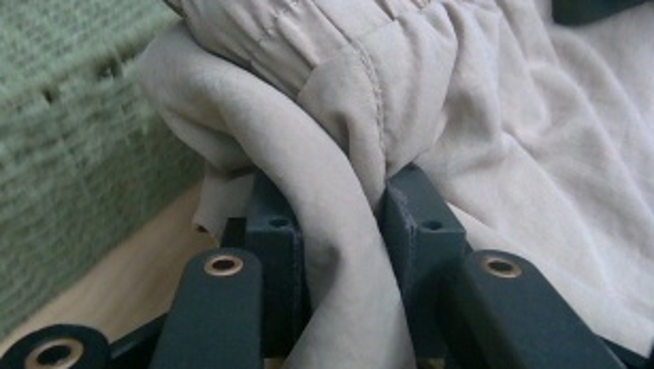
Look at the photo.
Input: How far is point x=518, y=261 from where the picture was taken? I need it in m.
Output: 0.076 m.
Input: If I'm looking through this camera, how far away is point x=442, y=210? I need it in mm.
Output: 86 mm.
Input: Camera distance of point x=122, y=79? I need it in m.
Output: 0.167 m.
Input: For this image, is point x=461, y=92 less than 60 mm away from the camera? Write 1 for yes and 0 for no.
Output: 0
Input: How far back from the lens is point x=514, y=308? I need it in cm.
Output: 6.5 cm.
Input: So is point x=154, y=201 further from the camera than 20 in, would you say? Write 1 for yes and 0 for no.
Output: 0
